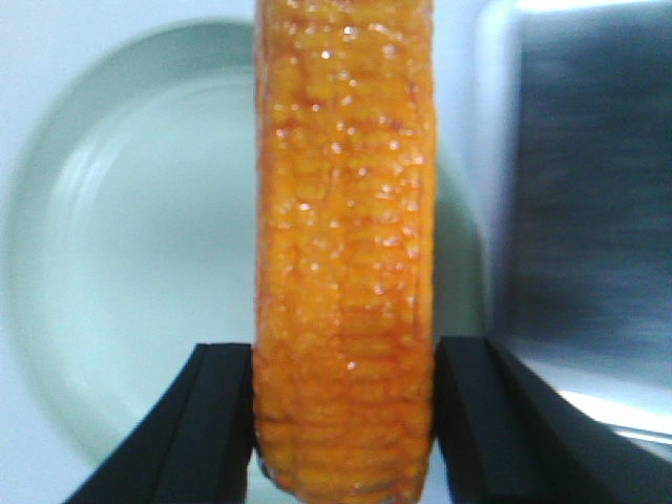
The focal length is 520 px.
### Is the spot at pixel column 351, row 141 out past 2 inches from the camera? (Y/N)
Y.

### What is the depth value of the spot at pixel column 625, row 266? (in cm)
About 15.7 centimetres.

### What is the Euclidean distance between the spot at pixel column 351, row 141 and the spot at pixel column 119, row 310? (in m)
About 0.170 metres.

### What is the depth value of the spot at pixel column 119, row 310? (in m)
About 0.228 metres.

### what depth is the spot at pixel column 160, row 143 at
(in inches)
About 8.9 inches.

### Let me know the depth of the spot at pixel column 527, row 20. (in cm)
About 17.6 centimetres.

